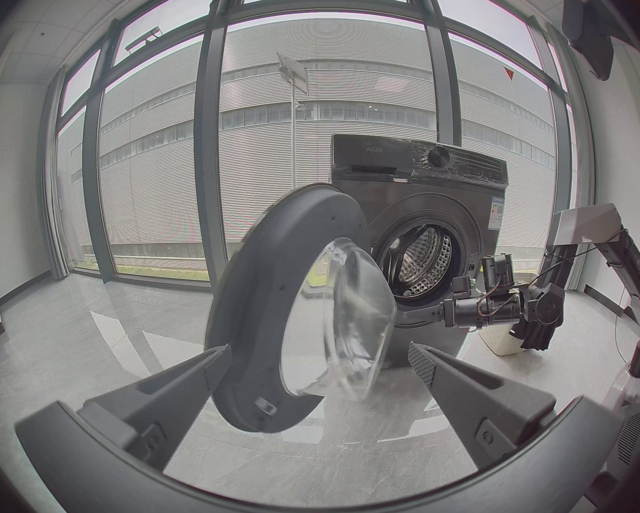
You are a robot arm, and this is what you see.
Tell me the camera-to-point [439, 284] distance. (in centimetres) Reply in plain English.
Looking through the camera, point [439, 284] is about 61.7 cm away.
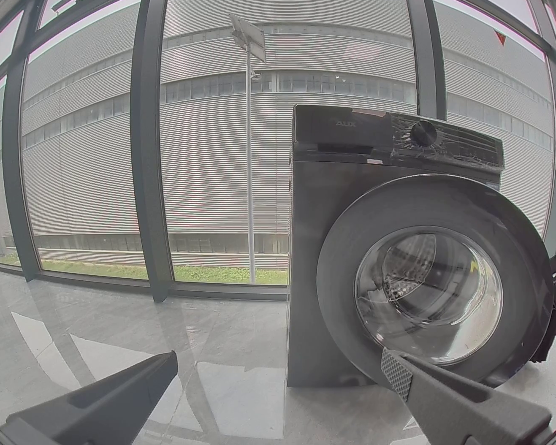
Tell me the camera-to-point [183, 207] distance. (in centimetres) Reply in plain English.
Looking through the camera, point [183, 207] is about 116.4 cm away.
